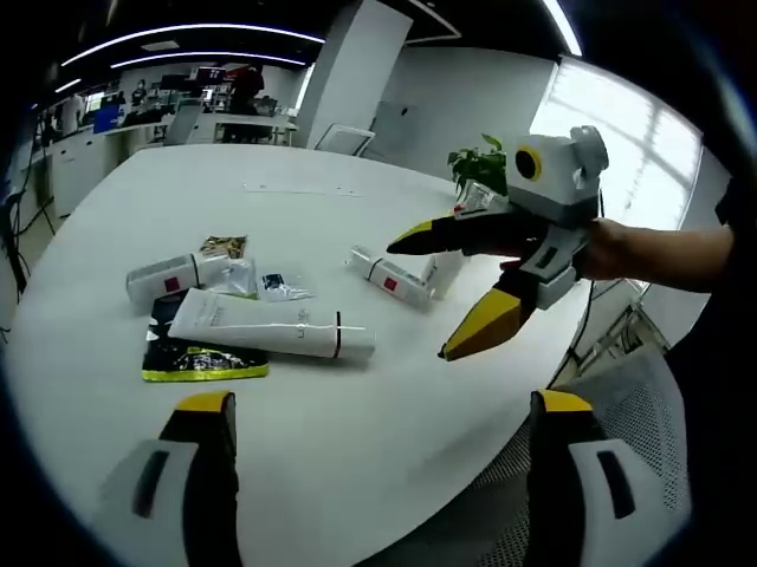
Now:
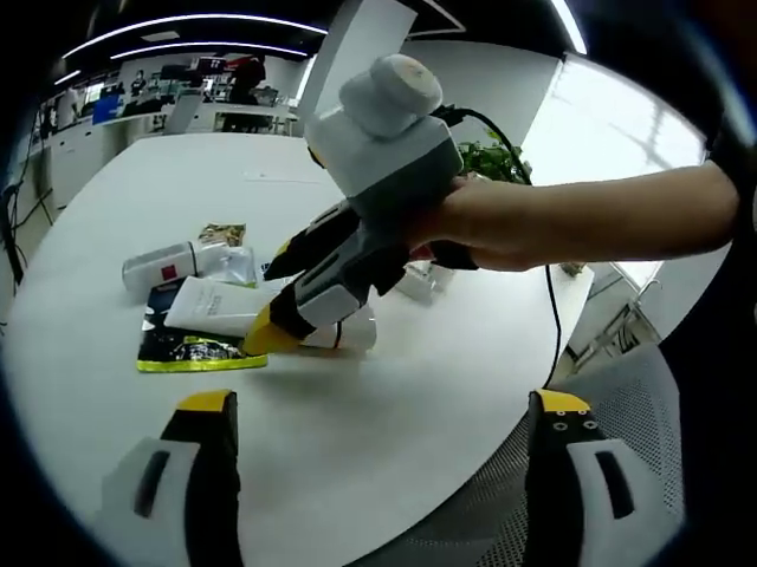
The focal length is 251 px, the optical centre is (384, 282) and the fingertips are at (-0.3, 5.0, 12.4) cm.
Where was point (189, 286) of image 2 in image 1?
[192, 298]
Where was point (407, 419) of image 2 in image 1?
[406, 426]
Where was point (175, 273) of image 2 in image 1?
[178, 285]
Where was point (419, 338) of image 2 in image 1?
[418, 345]
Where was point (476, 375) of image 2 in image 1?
[475, 381]
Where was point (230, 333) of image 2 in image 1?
[232, 344]
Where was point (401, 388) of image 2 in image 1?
[401, 394]
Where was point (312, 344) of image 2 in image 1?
[313, 353]
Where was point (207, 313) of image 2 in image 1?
[210, 324]
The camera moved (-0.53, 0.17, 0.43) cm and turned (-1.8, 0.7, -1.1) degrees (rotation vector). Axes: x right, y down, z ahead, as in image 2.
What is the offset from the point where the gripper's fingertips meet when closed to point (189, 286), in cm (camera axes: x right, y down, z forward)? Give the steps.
Match in image 1: (192, 298)
Lens distortion: too large to triangulate
Depth ≈ 18.2 cm
Right of the camera ≈ -18.1 cm
Down from the camera ≈ 0.3 cm
Offset = (right, down, depth) - fingertips = (-18.1, 0.3, 18.2) - (-0.3, 5.0, 12.4) = (-17.8, -4.7, 5.8) cm
Between the fingers? no
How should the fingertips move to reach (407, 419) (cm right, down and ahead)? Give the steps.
Match in image 1: (406, 426)
Lens distortion: too large to triangulate
Depth ≈ 18.5 cm
Right of the camera ≈ 1.9 cm
Down from the camera ≈ 11.4 cm
Offset = (right, down, depth) - fingertips = (1.9, 11.4, 18.5) - (-0.3, 5.0, 12.4) = (2.2, 6.4, 6.1) cm
Between the fingers? no
